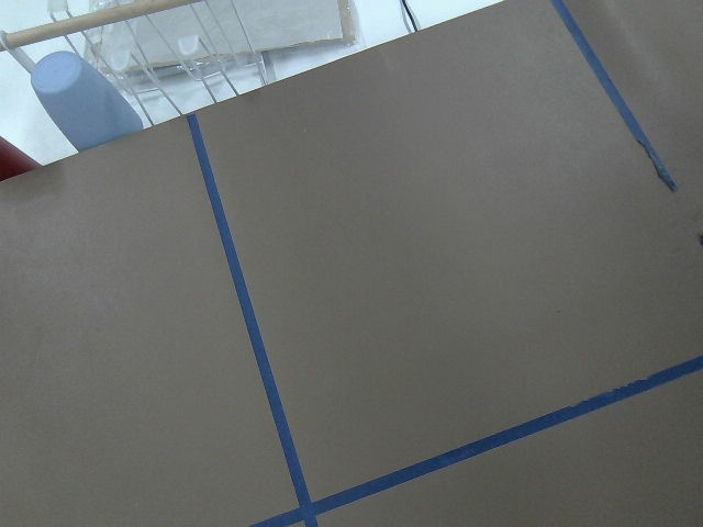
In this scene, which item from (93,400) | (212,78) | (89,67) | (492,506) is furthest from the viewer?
(212,78)

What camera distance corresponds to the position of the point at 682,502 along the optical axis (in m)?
0.395

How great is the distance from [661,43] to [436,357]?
0.389 m

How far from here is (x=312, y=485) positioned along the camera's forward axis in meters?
0.423

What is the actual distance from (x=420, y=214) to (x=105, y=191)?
317mm

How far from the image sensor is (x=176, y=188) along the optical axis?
20.18 inches

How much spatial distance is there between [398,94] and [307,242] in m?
0.179

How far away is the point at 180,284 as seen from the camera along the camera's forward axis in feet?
1.587

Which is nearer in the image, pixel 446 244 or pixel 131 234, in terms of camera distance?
pixel 446 244

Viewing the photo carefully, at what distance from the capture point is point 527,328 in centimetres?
44.3

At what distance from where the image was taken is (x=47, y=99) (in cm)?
48.7

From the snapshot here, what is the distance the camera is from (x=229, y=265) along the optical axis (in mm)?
485

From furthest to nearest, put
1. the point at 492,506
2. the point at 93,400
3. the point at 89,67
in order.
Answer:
the point at 89,67, the point at 93,400, the point at 492,506

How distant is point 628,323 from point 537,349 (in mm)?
81

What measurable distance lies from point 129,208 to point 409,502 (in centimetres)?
38.0

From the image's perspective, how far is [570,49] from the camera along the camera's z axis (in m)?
0.515

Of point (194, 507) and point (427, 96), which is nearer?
point (194, 507)

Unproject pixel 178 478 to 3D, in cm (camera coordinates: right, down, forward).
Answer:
(-14.8, 18.0, 43.5)

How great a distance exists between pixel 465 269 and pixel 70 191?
40.2cm

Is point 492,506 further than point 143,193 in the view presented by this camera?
No

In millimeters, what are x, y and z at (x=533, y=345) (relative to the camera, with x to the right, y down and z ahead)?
(156, 68, 439)

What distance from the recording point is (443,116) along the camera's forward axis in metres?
0.508

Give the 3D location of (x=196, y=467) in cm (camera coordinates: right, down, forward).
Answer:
(-13.3, 17.1, 43.6)
